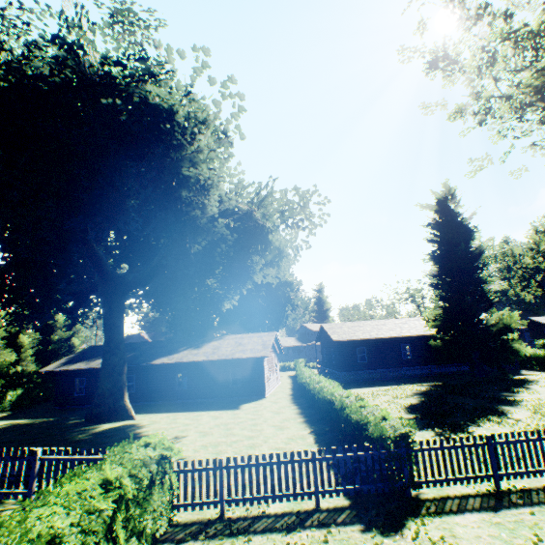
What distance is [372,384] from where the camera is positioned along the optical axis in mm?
30281

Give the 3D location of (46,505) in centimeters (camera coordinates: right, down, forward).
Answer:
(-348, 360, 471)

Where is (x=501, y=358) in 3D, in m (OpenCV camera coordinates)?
(20.92, 7.81, 27.68)

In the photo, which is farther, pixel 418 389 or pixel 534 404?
pixel 418 389

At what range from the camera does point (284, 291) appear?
48.6m

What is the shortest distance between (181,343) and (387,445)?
1062 inches

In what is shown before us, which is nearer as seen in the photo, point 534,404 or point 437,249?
point 534,404

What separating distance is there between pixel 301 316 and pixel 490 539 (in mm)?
49444

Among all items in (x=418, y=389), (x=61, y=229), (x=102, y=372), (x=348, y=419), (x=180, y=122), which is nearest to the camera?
(x=348, y=419)

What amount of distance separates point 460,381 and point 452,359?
6141mm

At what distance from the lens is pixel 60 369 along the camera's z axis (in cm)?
2826

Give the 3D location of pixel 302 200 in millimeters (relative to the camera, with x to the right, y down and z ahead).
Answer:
(2223, -5199, 22555)

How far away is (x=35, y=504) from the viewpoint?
16.2 feet

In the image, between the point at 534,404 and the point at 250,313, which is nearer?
the point at 534,404

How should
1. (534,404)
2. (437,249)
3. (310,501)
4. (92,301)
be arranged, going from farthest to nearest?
(437,249) > (92,301) > (534,404) > (310,501)

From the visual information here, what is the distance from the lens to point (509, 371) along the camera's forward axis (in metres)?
32.3

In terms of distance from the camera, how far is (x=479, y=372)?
30128 millimetres

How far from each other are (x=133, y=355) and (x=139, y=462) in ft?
86.5

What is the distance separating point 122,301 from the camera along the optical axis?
23.4m

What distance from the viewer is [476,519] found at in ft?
22.8

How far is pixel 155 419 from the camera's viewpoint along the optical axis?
816 inches

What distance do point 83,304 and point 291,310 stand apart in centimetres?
2939

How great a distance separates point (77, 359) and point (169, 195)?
22555mm
